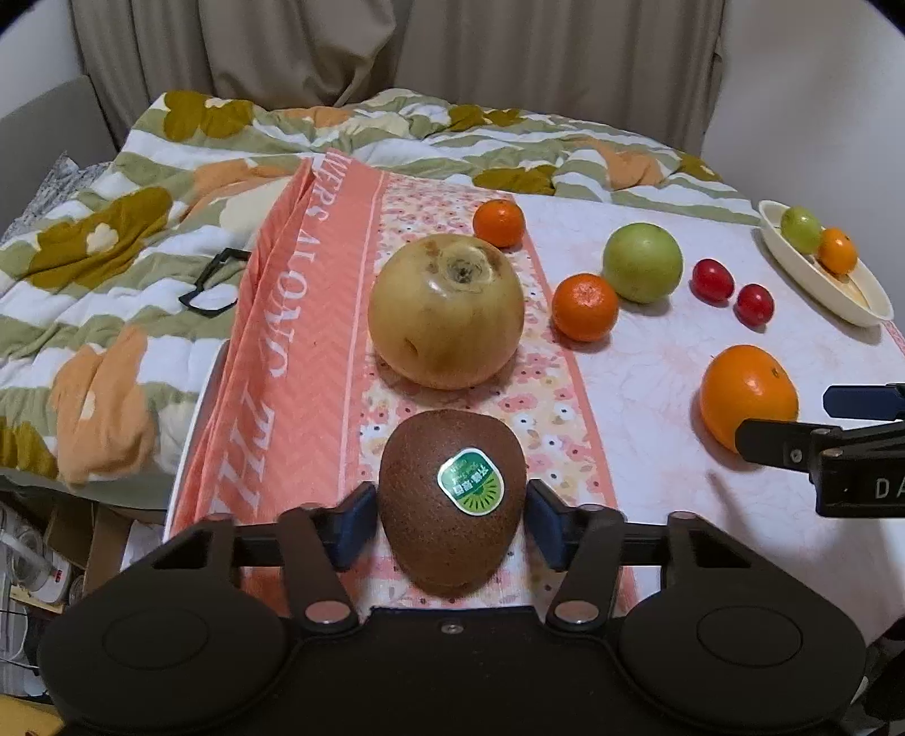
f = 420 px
Query: Who's farther from the camera here, the pink flowered cloth or the rumpled striped quilt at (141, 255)?
Result: The rumpled striped quilt.
Query: I'd like the distance from the camera to the big yellow pear-like fruit.
Result: 16.2 cm.
Query: Is the width of the brown kiwi above 10 cm? (Y/N)
Result: N.
Query: Which is at less depth: the green apple or the brown kiwi?
Result: The brown kiwi.
Query: Tell me how wide the big yellow pear-like fruit is.
Result: 6.7 cm.
